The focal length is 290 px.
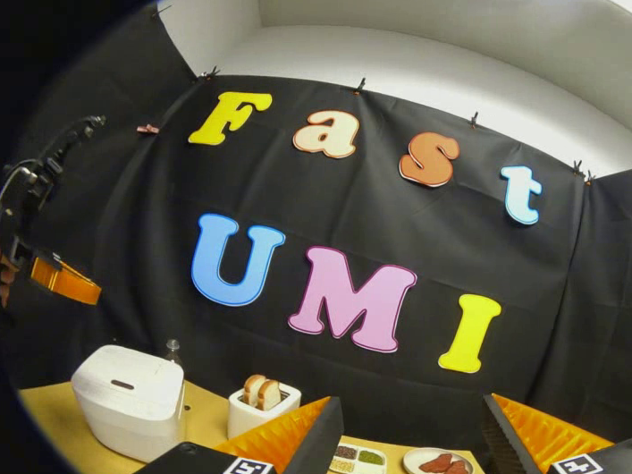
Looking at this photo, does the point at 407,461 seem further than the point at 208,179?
No

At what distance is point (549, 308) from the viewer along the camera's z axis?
77.4cm

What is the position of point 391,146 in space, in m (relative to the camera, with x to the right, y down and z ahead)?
(0.272, -0.410, 1.054)

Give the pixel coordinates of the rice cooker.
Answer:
(129, 399)

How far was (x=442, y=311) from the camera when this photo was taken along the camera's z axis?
828 mm

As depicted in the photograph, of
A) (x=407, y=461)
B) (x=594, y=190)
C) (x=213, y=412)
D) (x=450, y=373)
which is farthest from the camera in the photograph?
(x=594, y=190)

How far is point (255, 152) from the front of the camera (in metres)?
1.024

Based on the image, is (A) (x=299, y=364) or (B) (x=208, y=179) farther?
(B) (x=208, y=179)

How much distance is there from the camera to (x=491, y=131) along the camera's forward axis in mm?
1085

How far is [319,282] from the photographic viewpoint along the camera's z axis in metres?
0.912

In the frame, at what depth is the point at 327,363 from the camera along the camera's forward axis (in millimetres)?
838

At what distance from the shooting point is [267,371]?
0.863 meters

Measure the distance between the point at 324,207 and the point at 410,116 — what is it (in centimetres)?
59.6

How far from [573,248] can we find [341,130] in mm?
1122

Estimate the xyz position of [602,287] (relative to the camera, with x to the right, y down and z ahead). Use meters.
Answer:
(0.990, 0.175, 0.619)

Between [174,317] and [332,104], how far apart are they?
1.091 m

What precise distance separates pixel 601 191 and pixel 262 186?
1444 mm

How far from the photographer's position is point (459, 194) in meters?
0.963
